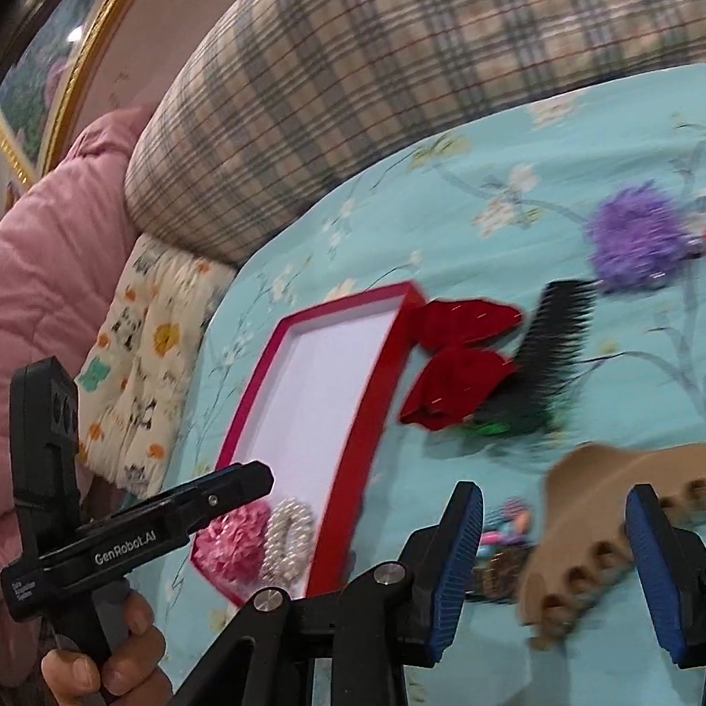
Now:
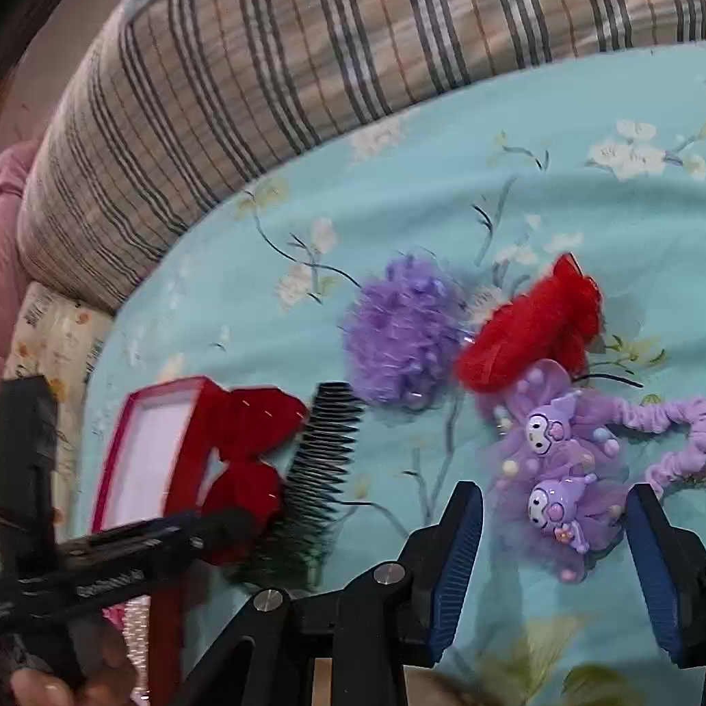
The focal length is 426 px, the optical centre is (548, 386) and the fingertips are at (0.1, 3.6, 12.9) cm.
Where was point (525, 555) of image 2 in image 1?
out of view
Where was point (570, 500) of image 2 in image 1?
out of view
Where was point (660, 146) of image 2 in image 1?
out of view
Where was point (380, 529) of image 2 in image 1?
[634, 369]
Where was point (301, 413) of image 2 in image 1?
[514, 313]
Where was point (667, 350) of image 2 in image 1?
out of view
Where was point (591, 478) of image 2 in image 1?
out of view
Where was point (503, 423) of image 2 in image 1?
out of view
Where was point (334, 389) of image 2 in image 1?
[564, 285]
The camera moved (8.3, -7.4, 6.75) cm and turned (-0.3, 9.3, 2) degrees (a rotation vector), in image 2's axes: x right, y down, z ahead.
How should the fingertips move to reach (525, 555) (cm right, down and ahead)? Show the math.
Match in image 1: out of view, so can't triangulate
Depth ≈ 13.7 cm
Right of the camera ≈ -0.8 cm
Down from the camera ≈ 5.7 cm
From the fingertips = (right, down, depth) − fingertips = (-0.8, 5.7, 13.7) − (0.1, 3.6, 12.9) = (-0.9, 2.1, 0.8) cm
Between the fingers? no
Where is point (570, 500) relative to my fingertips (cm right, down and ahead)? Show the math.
Match in image 1: out of view, so can't triangulate
Depth ≈ 11.9 cm
Right of the camera = (x − centre x) × depth ÷ focal length = (570 − 548) × 11.9 ÷ 426 = 0.6 cm
Down from the camera = (y − centre y) × depth ÷ focal length = (500 − 386) × 11.9 ÷ 426 = 3.2 cm
From the fingertips = (right, down, depth) − fingertips = (0.6, 3.2, 11.9) − (0.1, 3.6, 12.9) = (0.5, -0.4, -1.0) cm
Between the fingers? yes
